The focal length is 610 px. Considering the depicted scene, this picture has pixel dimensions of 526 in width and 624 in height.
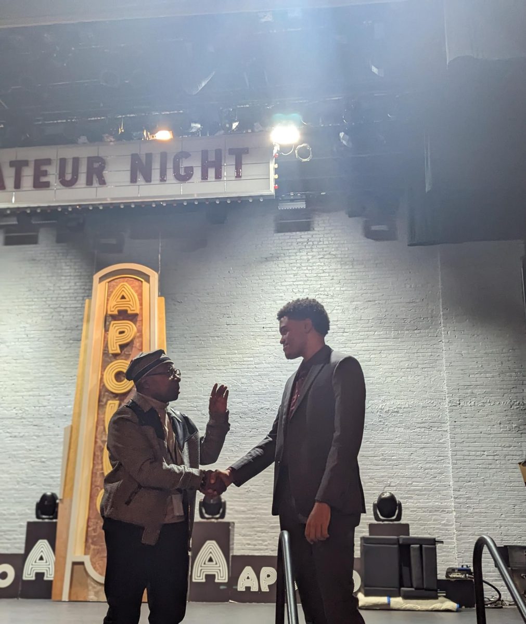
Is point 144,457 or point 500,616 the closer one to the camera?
point 144,457

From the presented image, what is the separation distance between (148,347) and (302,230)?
2716 mm

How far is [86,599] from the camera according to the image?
20.7 feet

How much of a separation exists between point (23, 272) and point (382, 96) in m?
5.24

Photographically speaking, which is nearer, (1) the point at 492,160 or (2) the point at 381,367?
(1) the point at 492,160

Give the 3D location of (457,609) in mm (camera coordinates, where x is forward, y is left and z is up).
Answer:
(6094, -1942, -2973)

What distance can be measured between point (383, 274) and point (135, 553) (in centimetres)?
586

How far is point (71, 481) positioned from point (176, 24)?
4.76 meters

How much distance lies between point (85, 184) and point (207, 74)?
1.81 metres

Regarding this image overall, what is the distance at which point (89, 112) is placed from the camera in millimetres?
7281

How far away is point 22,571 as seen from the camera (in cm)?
700

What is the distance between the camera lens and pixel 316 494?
8.29 ft

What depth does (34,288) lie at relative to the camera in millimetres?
8328

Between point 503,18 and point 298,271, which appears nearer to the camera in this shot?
point 503,18

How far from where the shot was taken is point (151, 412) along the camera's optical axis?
2.97m

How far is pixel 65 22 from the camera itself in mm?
5352

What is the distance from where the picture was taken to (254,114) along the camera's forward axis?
23.2 feet

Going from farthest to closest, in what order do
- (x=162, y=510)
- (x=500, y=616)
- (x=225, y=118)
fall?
(x=225, y=118)
(x=500, y=616)
(x=162, y=510)

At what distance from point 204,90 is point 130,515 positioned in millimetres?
5377

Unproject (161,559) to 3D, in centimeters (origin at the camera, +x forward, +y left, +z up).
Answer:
(275, 46, -112)

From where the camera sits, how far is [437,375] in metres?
7.54

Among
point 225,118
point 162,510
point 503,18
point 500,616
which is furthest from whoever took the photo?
point 225,118

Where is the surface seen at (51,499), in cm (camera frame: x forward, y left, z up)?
(706, 245, -217)
